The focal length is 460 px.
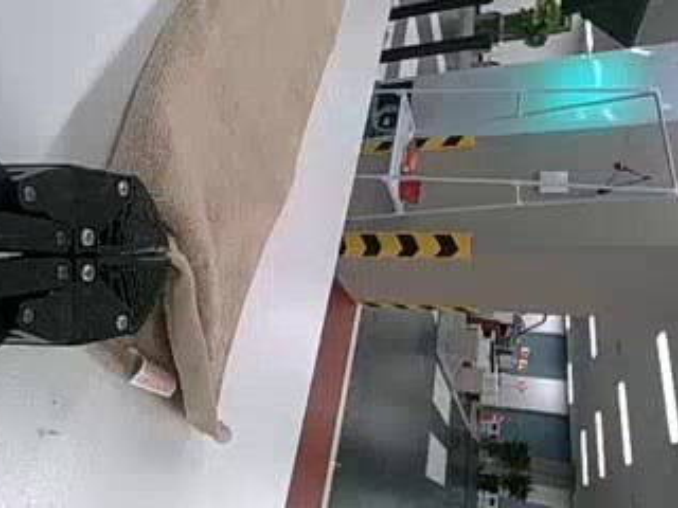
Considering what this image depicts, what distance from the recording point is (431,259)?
2.321 metres

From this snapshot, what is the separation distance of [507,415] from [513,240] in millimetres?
12661

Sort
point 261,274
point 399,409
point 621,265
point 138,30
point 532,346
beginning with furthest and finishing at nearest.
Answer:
point 532,346
point 399,409
point 621,265
point 261,274
point 138,30

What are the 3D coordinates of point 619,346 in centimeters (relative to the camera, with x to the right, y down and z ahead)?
(467.4, 153.9, 779.8)

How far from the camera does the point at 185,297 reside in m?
0.248

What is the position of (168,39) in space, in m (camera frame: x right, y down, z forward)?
(-0.099, -0.125, 0.261)

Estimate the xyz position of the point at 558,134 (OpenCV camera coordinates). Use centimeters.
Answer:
(109.6, -60.1, 233.3)

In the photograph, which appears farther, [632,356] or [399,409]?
[632,356]

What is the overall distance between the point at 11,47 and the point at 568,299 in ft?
8.721

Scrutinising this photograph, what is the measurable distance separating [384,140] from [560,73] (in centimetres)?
102.5

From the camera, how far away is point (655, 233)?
1937 mm

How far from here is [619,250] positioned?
1.985 meters

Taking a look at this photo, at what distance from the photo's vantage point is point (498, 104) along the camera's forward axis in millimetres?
2567

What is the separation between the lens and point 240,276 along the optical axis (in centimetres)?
33.1

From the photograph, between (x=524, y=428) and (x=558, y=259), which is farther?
(x=524, y=428)

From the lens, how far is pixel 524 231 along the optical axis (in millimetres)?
2125

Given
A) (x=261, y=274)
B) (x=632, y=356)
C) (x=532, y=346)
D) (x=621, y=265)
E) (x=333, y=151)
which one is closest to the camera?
(x=261, y=274)

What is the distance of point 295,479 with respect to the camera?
2329mm

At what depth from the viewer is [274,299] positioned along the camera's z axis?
389mm

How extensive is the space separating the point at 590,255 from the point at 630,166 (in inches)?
18.58

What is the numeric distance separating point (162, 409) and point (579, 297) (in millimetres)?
2529

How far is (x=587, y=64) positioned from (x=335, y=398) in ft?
7.843

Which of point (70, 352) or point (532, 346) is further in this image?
point (532, 346)
